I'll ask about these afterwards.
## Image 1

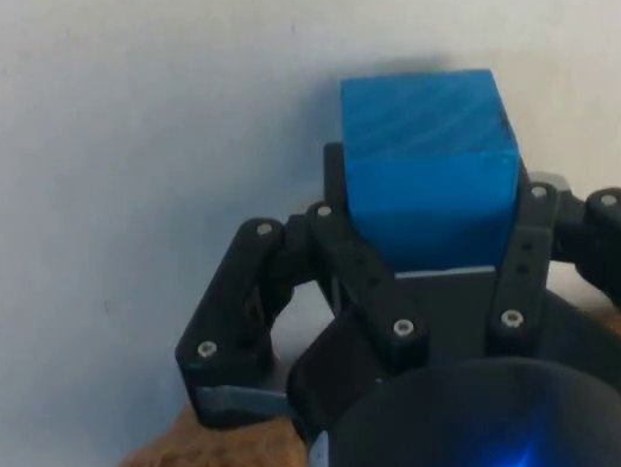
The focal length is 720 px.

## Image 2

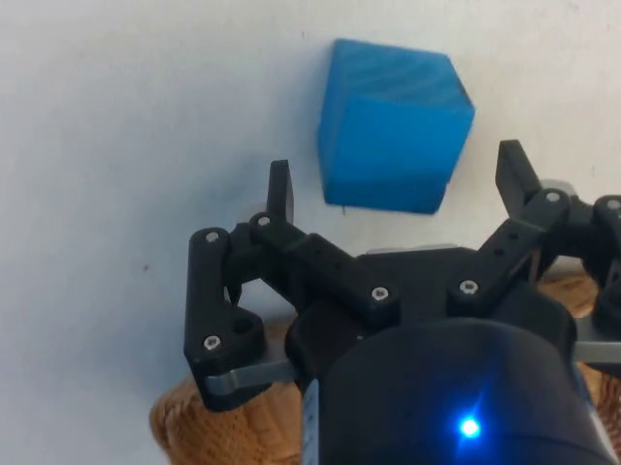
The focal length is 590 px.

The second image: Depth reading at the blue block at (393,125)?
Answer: 20.1 cm
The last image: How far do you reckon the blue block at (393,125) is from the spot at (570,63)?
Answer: 10.8 cm
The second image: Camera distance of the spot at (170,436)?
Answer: 32.2 cm
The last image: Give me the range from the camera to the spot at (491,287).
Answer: 13.3 cm
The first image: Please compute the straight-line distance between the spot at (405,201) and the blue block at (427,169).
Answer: 1.0 cm
